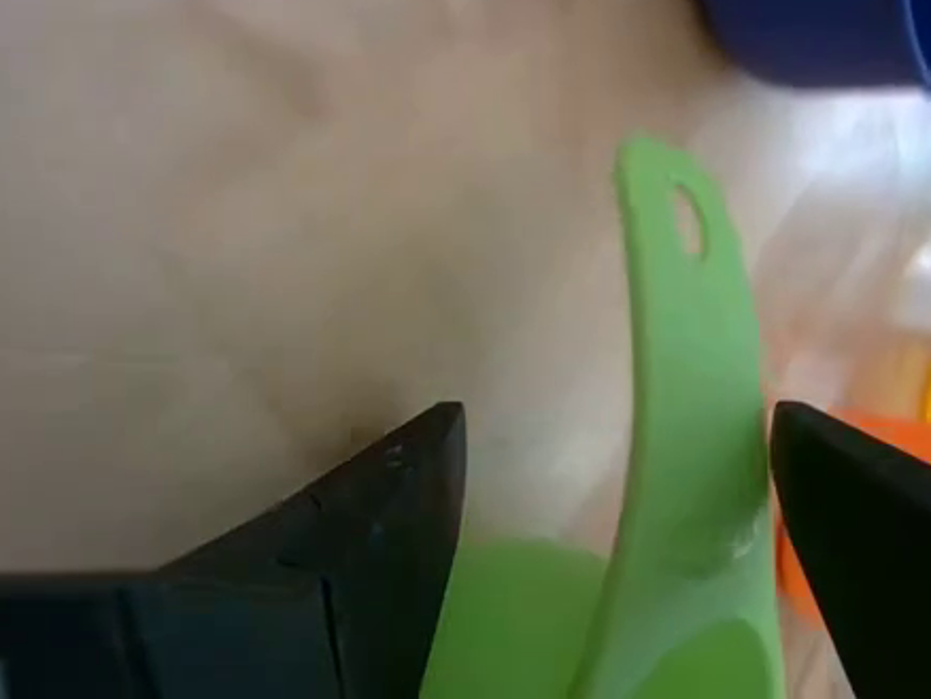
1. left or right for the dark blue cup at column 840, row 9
right
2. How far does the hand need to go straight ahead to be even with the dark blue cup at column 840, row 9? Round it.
5 cm
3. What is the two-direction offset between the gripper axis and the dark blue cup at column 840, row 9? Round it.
4 cm to the right, 7 cm up
